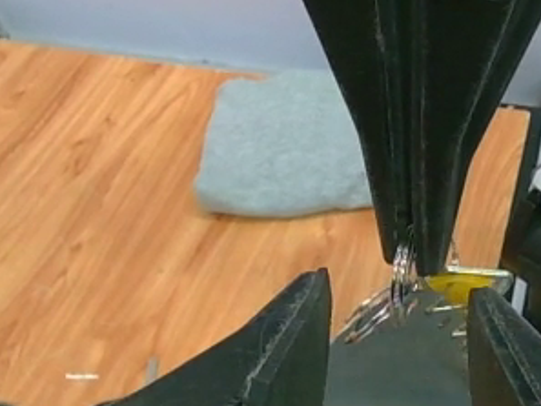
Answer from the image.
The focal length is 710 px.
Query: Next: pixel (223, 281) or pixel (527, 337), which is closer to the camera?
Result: pixel (527, 337)
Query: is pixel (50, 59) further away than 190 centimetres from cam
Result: no
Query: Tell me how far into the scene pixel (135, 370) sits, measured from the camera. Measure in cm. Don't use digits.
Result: fifty-eight centimetres
